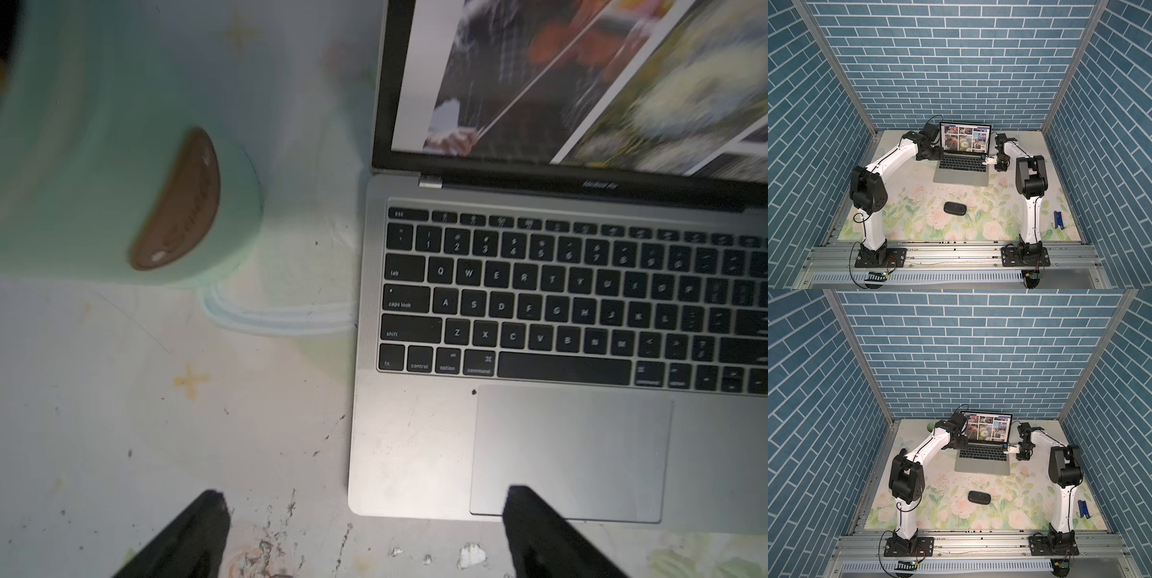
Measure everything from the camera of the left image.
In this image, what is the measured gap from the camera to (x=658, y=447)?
0.229 m

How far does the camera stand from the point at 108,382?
8.02 inches

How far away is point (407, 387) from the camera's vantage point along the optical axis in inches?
8.47

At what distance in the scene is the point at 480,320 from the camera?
21.8 centimetres

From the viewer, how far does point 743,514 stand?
23.5cm

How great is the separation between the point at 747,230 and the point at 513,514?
0.270 meters

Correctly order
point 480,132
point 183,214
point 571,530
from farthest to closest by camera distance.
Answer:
point 480,132
point 183,214
point 571,530

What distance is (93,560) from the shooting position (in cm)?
20.1

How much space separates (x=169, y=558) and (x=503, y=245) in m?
0.215

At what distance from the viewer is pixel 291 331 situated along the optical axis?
0.705 feet

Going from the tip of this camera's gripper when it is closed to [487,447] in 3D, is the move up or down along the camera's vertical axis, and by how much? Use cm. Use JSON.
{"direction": "down", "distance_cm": 4.6}

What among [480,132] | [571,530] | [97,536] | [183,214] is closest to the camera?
[571,530]

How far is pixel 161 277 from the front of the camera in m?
0.149

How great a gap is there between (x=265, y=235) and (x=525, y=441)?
0.220 meters

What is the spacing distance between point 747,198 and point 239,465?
369 millimetres

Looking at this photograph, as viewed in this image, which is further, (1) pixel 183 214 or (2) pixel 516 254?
(2) pixel 516 254

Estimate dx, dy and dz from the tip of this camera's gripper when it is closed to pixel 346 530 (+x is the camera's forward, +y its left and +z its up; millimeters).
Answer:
(126, 22, -103)

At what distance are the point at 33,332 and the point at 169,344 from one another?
8.8cm

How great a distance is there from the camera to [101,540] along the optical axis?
0.202 meters

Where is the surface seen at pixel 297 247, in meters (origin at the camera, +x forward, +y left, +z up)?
(0.216, 0.058, 0.025)

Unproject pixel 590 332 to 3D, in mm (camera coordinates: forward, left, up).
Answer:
(225, -139, -28)

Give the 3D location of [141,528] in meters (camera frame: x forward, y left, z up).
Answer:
(0.204, 0.168, -0.153)

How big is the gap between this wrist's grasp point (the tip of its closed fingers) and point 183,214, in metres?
0.116

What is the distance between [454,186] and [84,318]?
257 mm

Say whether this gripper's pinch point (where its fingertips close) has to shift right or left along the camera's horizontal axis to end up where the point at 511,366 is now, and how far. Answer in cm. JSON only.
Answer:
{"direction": "right", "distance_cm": 9.1}

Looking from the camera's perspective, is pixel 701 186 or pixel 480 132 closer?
pixel 480 132

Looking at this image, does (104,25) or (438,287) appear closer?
(104,25)
